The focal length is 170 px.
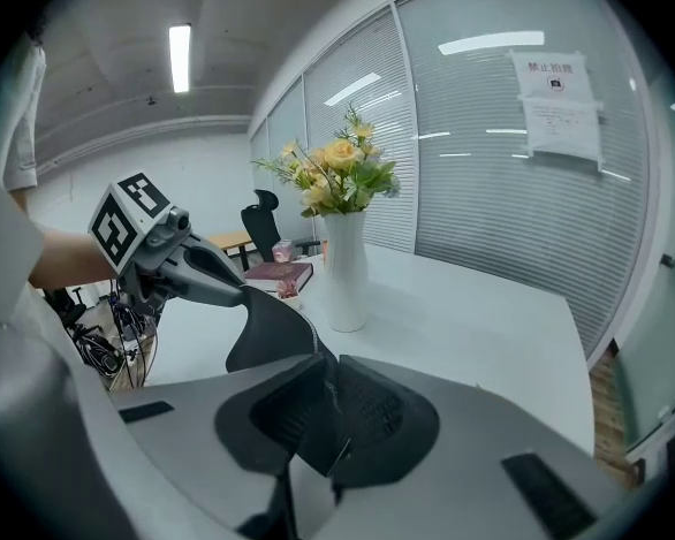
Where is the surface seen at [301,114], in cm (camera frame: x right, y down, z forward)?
(-36.0, -154.5, 136.2)

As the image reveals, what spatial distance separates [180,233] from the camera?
16.6cm

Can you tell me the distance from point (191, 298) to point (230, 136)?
13.071 feet

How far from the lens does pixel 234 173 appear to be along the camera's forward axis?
278.8cm

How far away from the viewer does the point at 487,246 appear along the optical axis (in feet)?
2.165

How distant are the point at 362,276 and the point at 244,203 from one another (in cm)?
355.3

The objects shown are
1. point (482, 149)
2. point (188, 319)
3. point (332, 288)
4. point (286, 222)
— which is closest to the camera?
point (332, 288)

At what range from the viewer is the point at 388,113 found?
78.6 cm

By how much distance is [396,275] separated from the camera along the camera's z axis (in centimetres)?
59.3

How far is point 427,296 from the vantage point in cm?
45.9

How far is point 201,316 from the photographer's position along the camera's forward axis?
405 mm

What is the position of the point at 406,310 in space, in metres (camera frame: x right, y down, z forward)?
(0.170, 0.101, 0.410)

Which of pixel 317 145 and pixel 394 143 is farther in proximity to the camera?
pixel 317 145

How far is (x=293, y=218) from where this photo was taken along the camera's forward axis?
2073 millimetres

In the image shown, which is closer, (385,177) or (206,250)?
(206,250)

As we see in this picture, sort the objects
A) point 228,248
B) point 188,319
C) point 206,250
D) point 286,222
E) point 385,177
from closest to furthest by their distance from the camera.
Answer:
point 206,250 → point 385,177 → point 188,319 → point 228,248 → point 286,222

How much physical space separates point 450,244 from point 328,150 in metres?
0.869

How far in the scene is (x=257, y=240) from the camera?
1.175 metres

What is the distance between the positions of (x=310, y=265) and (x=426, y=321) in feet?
1.363

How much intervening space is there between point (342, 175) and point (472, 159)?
81.7 centimetres

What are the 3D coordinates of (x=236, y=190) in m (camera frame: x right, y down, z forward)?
(-1.942, -1.529, 2.902)

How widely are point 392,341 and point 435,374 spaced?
103mm

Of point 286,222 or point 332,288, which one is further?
point 286,222
